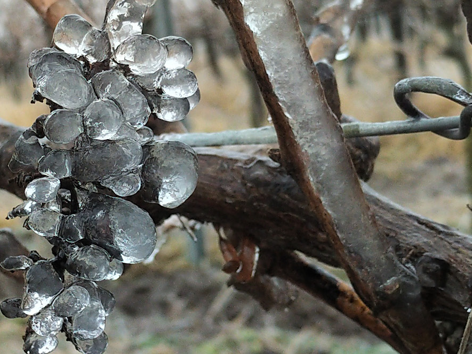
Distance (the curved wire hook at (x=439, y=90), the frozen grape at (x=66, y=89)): 113 mm
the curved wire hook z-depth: 218 mm
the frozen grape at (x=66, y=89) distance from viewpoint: 180 mm
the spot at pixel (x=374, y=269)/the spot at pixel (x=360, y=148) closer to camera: The spot at pixel (x=374, y=269)
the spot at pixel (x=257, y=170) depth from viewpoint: 266 mm
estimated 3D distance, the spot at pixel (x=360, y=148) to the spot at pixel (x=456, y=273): 65 mm
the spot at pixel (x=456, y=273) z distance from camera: 241 mm
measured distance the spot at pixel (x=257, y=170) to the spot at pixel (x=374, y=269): 60 mm
